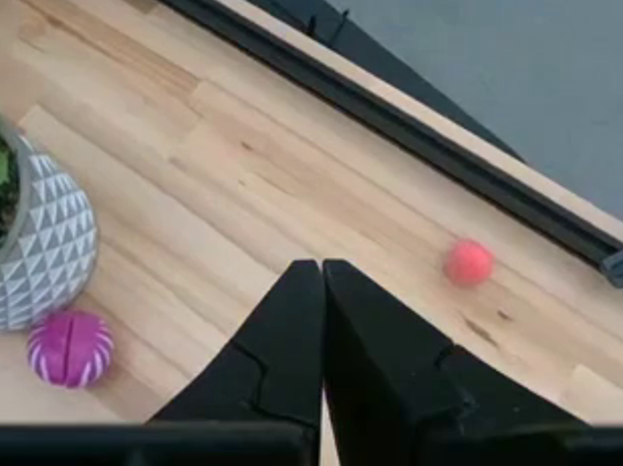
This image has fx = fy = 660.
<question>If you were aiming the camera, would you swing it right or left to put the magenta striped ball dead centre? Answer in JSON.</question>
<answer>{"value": "left"}</answer>
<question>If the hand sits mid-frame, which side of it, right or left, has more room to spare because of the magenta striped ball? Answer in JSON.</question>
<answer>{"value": "right"}</answer>
